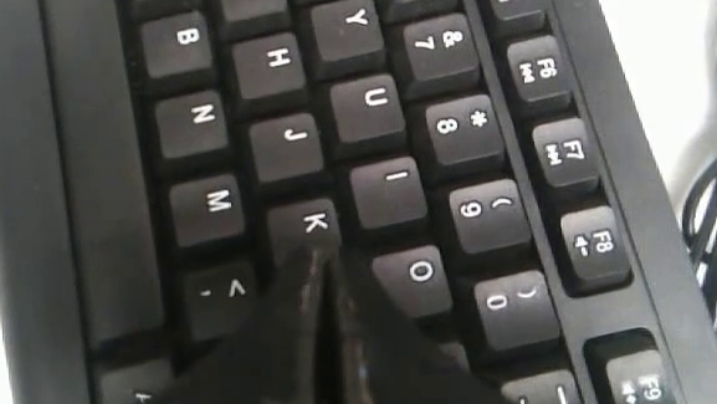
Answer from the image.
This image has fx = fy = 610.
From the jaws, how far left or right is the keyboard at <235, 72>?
left 0.020 metres

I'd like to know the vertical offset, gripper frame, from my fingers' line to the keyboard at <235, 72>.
up 0.042 metres

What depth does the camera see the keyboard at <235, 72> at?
about 0.137 metres

